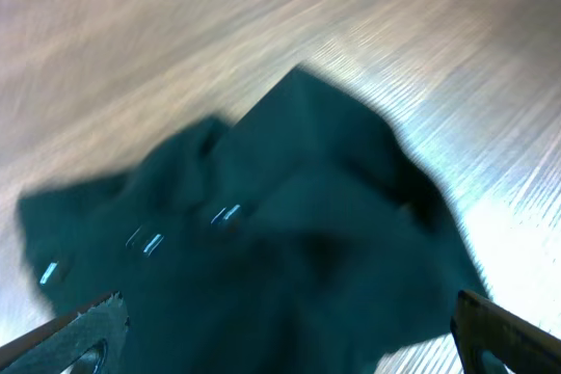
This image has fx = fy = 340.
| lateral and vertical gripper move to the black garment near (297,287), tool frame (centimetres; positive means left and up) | -0.4, -8.5 |
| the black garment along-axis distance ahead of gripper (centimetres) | 10.1 |
